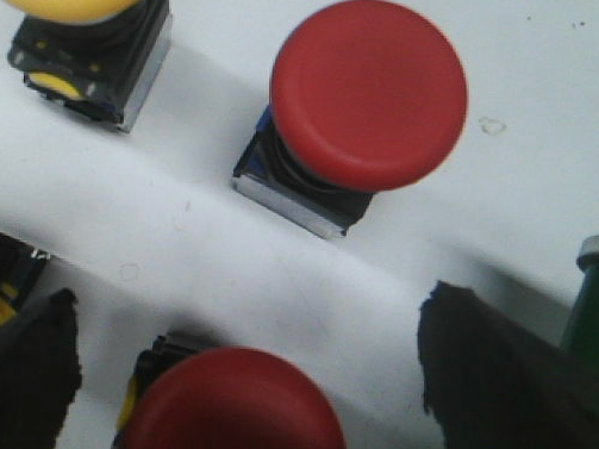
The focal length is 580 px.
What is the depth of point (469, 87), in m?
0.199
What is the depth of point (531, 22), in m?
0.207
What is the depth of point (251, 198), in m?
0.179
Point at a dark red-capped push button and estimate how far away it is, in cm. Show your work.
Pixel: (235, 430)
Edge pixels: (126, 427), (339, 427)
Apparent span = 339 - 126 = 213 px
Real span ~ 3.6 cm
Depth = focal length * real span / apparent span = 580 * 3.6 / 213 = 9.8 cm
